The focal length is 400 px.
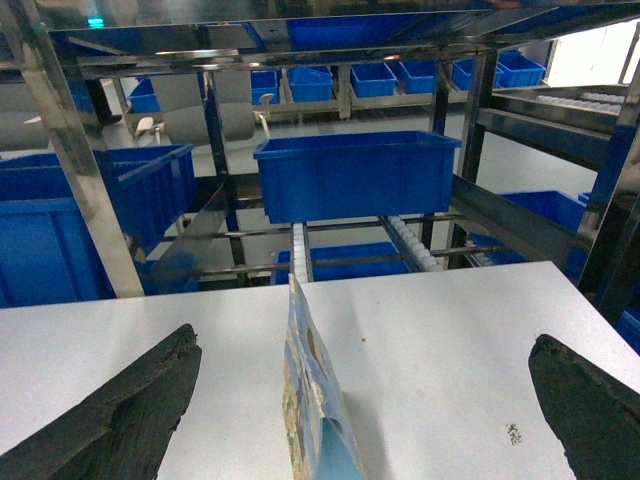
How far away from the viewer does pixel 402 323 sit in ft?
1.537

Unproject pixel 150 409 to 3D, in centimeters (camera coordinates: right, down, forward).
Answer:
(-3.6, 3.2, 8.0)

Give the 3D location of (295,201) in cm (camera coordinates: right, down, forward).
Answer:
(-8.2, -10.9, 93.5)

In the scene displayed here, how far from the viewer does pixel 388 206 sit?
96.0cm

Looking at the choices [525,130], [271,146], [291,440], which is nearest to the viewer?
[291,440]

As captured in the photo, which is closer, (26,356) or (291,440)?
(291,440)

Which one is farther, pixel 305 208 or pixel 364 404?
pixel 305 208

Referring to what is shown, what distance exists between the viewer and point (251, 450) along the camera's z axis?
347mm

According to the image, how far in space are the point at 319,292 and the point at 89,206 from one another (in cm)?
28.8

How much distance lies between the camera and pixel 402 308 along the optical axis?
0.489 metres

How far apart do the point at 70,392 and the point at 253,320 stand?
0.200 m

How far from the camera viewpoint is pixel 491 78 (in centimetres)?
104.6

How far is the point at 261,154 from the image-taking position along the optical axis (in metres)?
0.878

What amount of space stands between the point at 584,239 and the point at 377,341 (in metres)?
0.362

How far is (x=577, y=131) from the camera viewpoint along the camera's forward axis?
2.413 ft

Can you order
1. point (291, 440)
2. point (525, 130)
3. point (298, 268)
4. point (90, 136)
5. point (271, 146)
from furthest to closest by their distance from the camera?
point (271, 146), point (525, 130), point (298, 268), point (90, 136), point (291, 440)

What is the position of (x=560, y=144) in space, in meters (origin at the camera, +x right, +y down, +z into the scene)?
(0.449, -0.204, 0.783)

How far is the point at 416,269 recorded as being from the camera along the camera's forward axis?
745 mm

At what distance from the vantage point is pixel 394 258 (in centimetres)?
94.2

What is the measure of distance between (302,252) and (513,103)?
0.657 m

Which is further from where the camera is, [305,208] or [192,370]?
[305,208]

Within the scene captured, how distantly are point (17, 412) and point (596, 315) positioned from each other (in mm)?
633

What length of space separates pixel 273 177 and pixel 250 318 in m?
0.486
